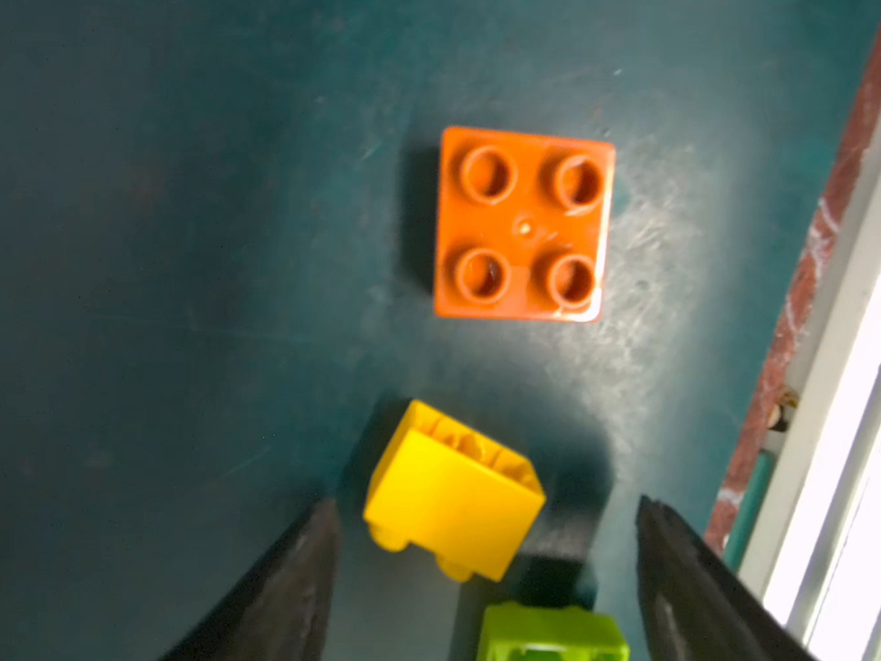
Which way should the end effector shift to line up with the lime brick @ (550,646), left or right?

right

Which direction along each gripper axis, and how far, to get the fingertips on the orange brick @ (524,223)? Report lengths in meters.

right 0.006, up 0.061, forward 0.013

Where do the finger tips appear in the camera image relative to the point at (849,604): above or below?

Above

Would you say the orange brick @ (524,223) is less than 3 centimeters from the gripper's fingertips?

No

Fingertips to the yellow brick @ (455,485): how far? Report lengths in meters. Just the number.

0.017

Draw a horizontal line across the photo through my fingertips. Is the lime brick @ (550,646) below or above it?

Below

